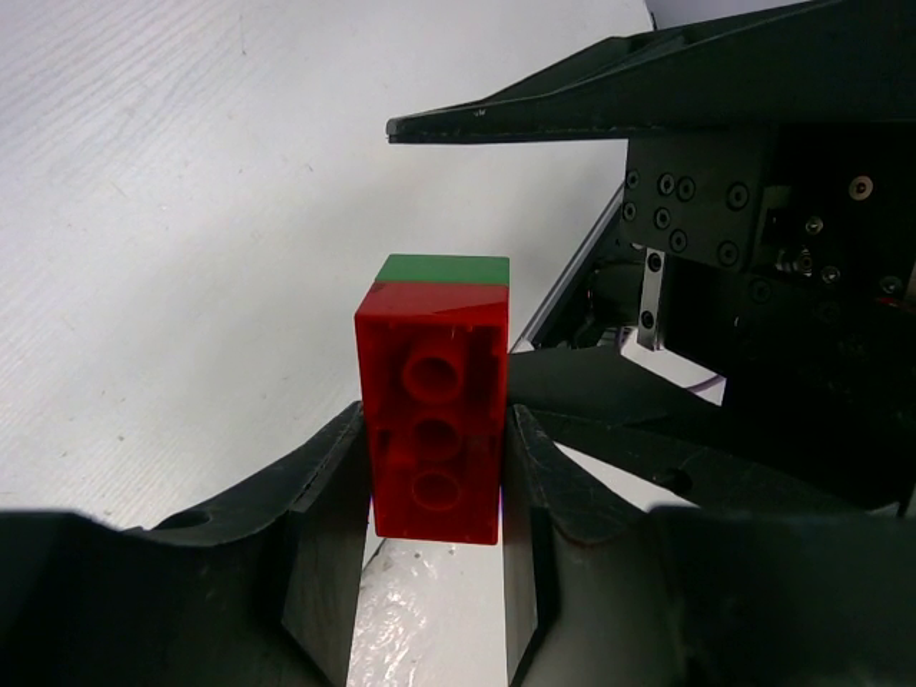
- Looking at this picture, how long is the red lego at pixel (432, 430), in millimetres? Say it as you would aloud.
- seventy millimetres
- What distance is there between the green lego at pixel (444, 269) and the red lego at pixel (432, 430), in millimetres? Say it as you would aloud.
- thirty-nine millimetres
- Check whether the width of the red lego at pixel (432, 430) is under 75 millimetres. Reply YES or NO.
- YES
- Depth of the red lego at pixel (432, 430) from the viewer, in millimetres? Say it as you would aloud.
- one hundred twenty-eight millimetres
